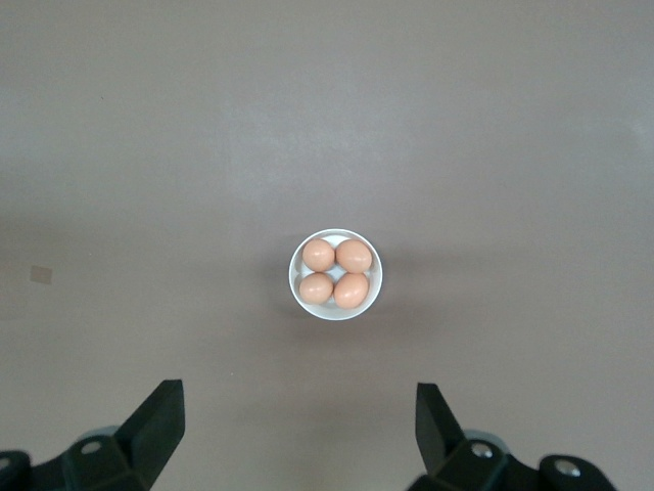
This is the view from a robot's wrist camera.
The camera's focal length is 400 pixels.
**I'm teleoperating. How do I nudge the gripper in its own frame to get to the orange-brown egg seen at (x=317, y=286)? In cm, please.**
Left: 0.2 centimetres, then down: 3.1 centimetres, then forward: 34.3 centimetres.

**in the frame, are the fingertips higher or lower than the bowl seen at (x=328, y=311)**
Lower.

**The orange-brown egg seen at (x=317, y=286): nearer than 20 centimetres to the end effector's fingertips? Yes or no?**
no

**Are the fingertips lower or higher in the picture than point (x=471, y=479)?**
Higher.

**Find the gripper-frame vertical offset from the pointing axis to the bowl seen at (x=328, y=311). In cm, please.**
Down: 6.6 centimetres.

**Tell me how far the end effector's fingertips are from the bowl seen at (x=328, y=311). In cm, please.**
35.9 centimetres.

